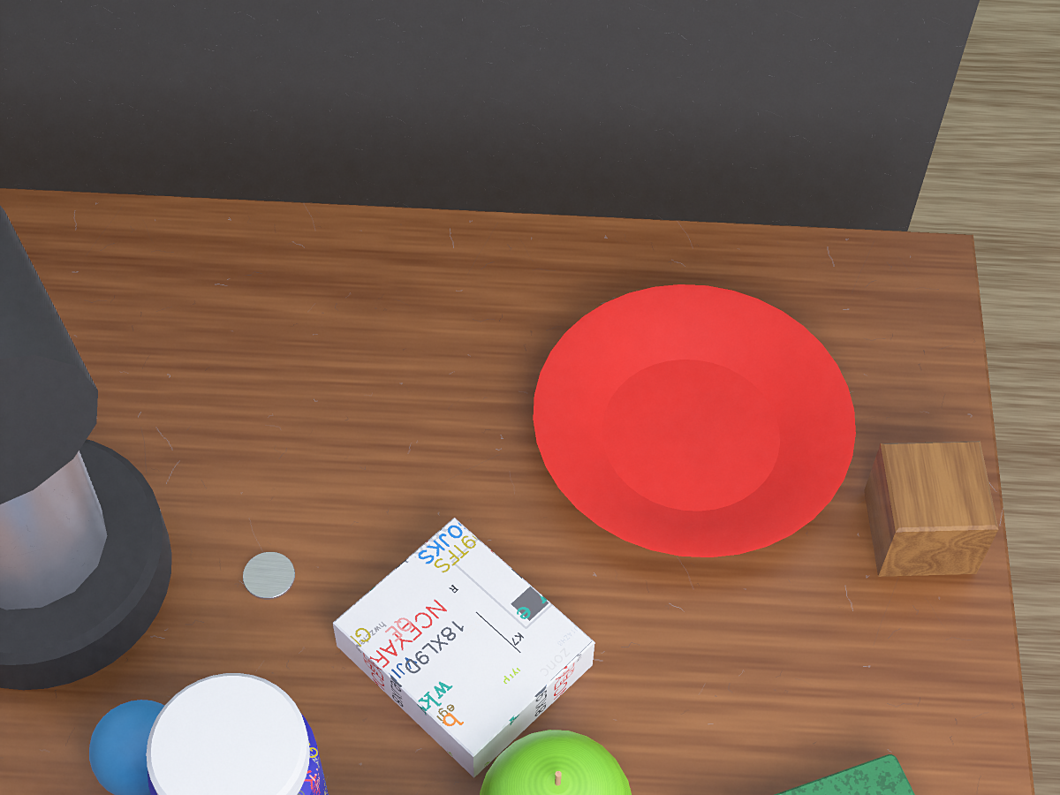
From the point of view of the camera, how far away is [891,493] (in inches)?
31.82

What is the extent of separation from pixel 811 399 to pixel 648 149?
12.15 inches

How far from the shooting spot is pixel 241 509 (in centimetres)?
85.2

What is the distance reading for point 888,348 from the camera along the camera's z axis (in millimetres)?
909

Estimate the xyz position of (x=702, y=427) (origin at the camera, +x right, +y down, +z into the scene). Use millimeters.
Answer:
(86, 15, 876)

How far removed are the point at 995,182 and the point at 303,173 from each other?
90.4 centimetres

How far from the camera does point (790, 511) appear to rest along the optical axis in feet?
2.746

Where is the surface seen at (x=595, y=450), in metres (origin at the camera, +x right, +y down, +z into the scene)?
(0.032, 0.026, 0.865)

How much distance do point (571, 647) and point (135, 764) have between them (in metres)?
0.195

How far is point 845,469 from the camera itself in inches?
33.22

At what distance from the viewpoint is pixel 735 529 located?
2.738 ft

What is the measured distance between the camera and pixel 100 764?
746 mm

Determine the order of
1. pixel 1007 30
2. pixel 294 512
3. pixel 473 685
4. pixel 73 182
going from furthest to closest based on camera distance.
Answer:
pixel 1007 30 > pixel 73 182 > pixel 294 512 > pixel 473 685

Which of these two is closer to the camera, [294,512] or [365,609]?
[365,609]

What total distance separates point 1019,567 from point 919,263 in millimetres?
709

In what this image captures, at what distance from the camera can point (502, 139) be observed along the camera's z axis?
1.130 meters

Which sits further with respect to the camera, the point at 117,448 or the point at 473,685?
the point at 117,448
